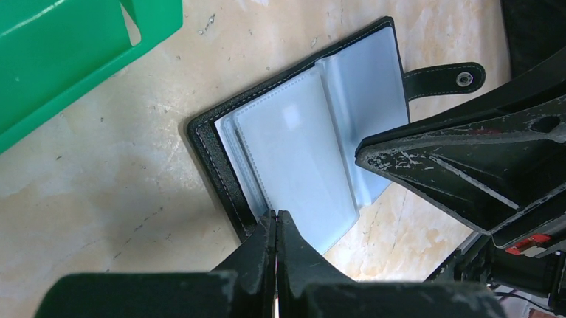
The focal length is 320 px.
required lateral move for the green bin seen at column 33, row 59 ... left
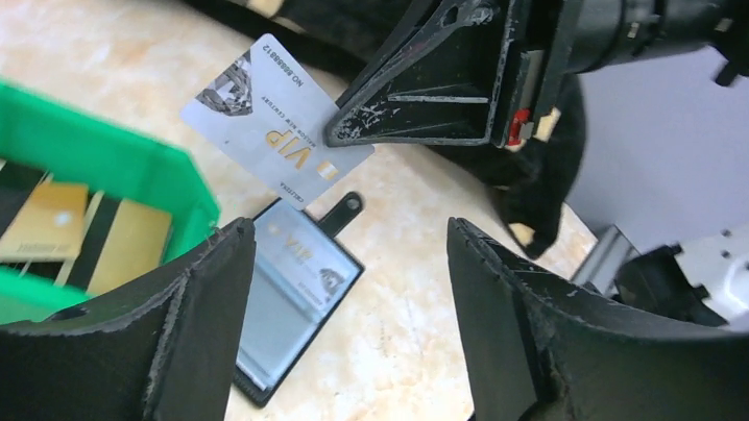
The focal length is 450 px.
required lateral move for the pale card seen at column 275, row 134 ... left
